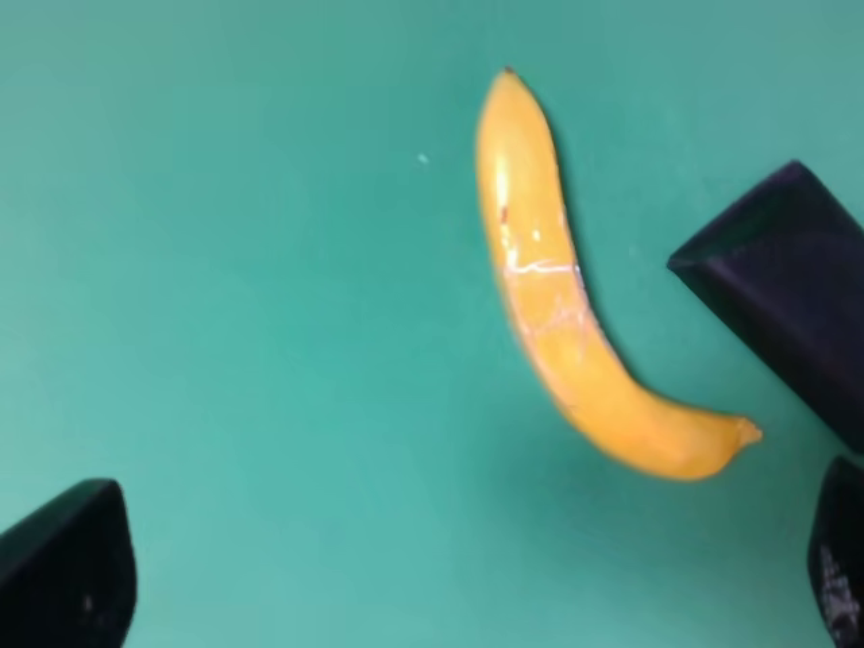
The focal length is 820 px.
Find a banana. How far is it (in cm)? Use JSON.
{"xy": [670, 439], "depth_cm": 33.8}
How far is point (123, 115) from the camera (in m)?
0.342
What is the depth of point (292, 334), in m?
0.351
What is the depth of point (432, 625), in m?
0.360
